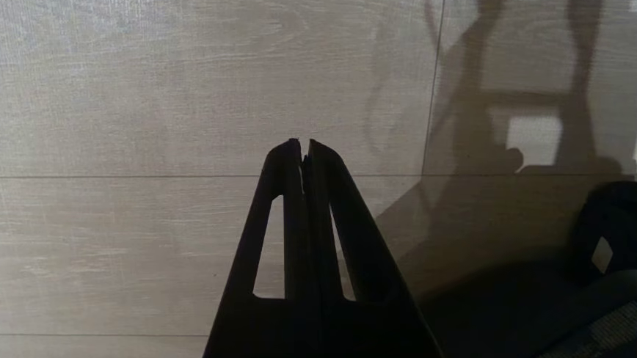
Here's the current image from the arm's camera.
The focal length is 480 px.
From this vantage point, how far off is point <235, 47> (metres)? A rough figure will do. In this image, the depth of point <235, 47> is roughly 0.41 m.
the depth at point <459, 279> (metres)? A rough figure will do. In this image, the depth of point <459, 279> is roughly 0.53 m.
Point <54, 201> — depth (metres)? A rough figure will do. The picture puts point <54, 201> at a depth of 0.45 m.
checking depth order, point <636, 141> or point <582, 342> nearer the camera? Between point <636, 141> and point <582, 342>, the one that comes first in depth is point <582, 342>.
